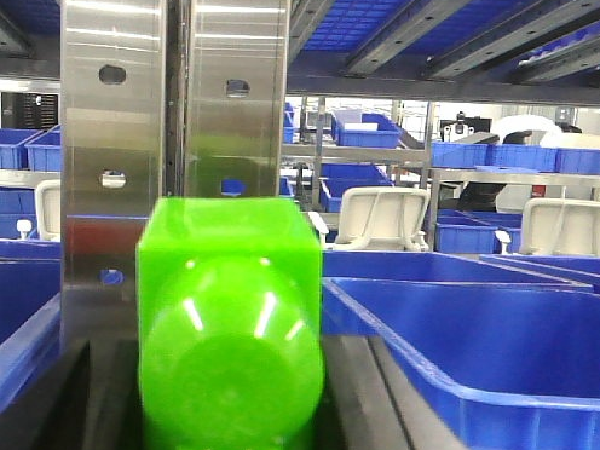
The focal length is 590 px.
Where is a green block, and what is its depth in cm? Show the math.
Location: (229, 307)
Edge pixels: (139, 361), (322, 359)
Apparent span = sqrt((322 - 139)^2 + (361 - 359)^2) = 183 px
Physical span: about 2.9 cm
Depth = focal length * physical span / apparent span = 590 * 2.9 / 183 = 9.3 cm
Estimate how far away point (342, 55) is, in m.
1.003
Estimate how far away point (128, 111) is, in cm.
28.1
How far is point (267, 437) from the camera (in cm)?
9.1
